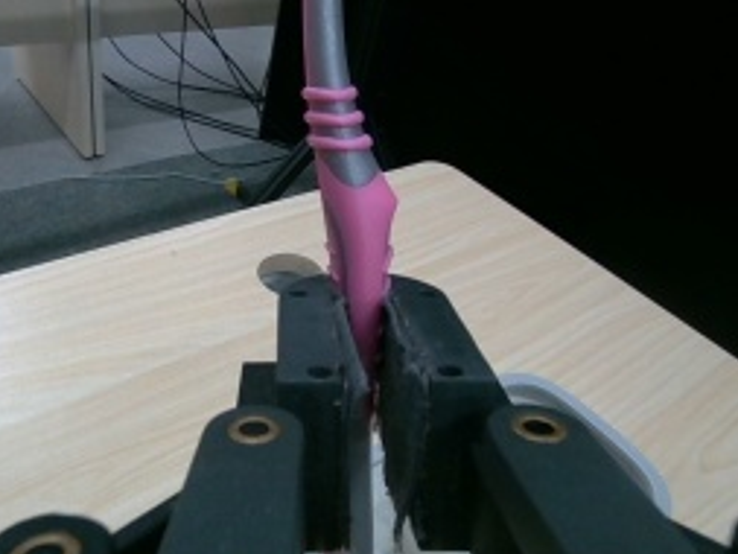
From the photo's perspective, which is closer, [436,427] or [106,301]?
[436,427]

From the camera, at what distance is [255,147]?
1.942m

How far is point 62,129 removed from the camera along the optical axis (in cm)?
177.3

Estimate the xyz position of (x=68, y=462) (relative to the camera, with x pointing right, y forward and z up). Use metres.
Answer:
(-0.152, 0.305, -0.094)

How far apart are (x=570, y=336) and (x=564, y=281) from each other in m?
0.070

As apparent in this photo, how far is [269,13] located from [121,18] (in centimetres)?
46.5

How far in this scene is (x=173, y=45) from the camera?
2.138 meters

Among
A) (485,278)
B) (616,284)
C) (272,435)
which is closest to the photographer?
(272,435)

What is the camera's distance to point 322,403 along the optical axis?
0.241 feet

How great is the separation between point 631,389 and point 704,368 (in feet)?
0.247

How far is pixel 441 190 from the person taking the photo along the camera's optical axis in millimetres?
608

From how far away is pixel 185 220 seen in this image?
5.221 feet

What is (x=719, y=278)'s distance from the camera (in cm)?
98.8

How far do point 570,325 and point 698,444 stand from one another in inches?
4.52

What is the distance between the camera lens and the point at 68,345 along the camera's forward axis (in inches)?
14.21

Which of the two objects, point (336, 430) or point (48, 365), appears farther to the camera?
point (48, 365)

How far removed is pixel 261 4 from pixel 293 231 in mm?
1532

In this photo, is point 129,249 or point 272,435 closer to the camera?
point 272,435

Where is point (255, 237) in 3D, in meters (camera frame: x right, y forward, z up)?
(-0.089, 0.487, 0.031)

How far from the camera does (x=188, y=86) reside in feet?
6.902

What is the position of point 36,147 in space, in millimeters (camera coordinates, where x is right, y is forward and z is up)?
(-926, 1682, 363)

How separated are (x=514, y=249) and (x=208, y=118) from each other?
1.673m

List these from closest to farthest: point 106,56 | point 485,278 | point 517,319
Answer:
point 517,319, point 485,278, point 106,56
